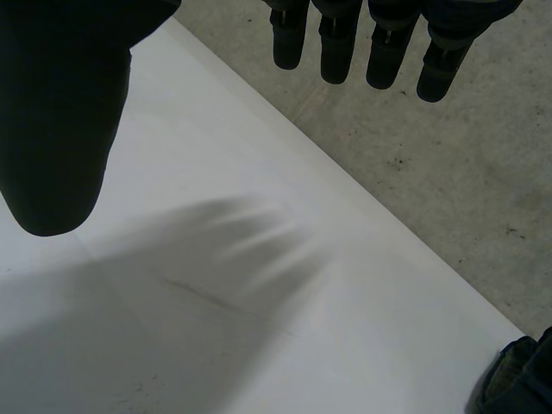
more distant: the spot at pixel (x=542, y=84) or the spot at pixel (x=236, y=80): the spot at pixel (x=236, y=80)
more distant: the spot at pixel (x=157, y=286) or the spot at pixel (x=145, y=159): the spot at pixel (x=145, y=159)
more distant: the spot at pixel (x=124, y=364) or the spot at pixel (x=214, y=269): the spot at pixel (x=214, y=269)
distance the spot at pixel (x=145, y=159) to the spot at pixel (x=236, y=80): 18.8in
the spot at pixel (x=85, y=398) depth: 4.2in
the spot at pixel (x=85, y=398)–the spot at pixel (x=157, y=286) distance: 2.1in
